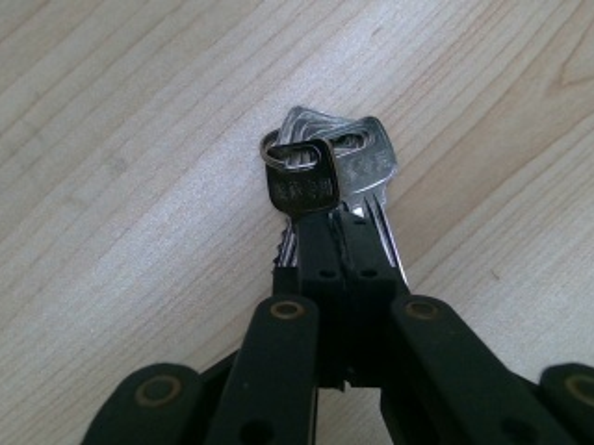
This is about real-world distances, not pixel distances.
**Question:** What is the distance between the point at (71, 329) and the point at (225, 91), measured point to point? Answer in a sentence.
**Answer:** The real-world distance between the point at (71, 329) and the point at (225, 91) is approximately 0.082 metres.

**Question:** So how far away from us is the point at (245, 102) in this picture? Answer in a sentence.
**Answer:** From where the picture was taken, the point at (245, 102) is about 0.118 metres away.

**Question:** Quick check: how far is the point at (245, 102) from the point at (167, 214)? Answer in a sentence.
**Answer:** The Euclidean distance from the point at (245, 102) to the point at (167, 214) measures 0.040 metres.

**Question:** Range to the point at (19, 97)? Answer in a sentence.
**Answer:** The distance between the lens and the point at (19, 97) is 0.114 metres.

